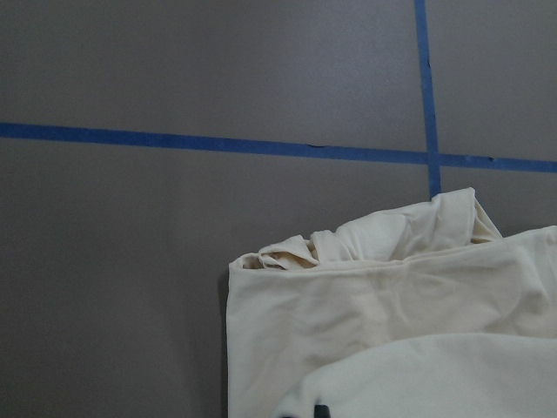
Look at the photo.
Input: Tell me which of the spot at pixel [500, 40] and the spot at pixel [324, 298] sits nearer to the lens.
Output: the spot at pixel [324, 298]
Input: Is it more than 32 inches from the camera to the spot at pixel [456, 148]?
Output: no
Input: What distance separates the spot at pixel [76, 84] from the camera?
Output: 11.0 inches
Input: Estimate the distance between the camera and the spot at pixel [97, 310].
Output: 10.2 inches
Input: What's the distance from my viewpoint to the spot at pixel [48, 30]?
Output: 11.1 inches
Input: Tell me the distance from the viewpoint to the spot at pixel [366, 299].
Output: 10.7 inches
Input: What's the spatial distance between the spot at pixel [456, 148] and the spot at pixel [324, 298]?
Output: 6.6 inches
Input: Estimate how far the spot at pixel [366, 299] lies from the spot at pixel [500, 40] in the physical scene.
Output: 10.2 inches
